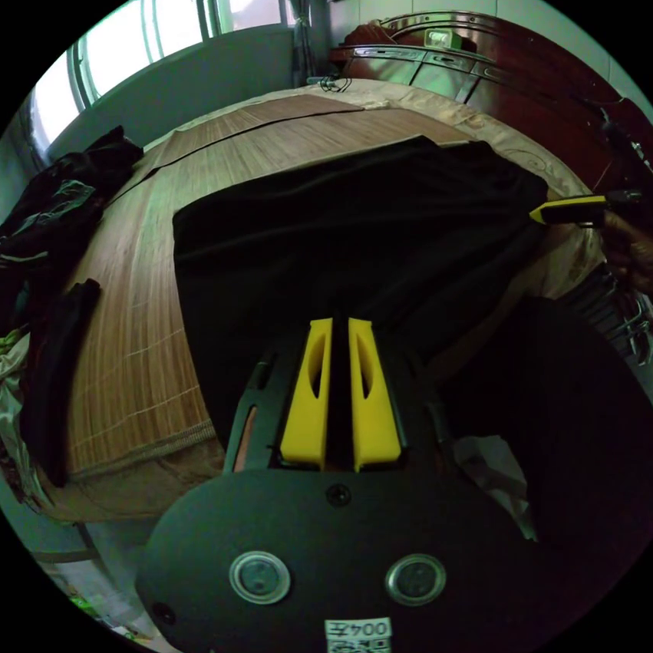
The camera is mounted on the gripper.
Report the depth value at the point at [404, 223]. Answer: ~21.7 cm
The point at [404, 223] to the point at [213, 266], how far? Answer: ~21.6 cm
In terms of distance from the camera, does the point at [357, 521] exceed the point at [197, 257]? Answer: no
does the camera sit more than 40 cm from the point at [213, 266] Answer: no
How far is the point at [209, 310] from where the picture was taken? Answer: ~19.7 cm
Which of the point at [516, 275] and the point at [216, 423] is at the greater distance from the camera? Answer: the point at [516, 275]
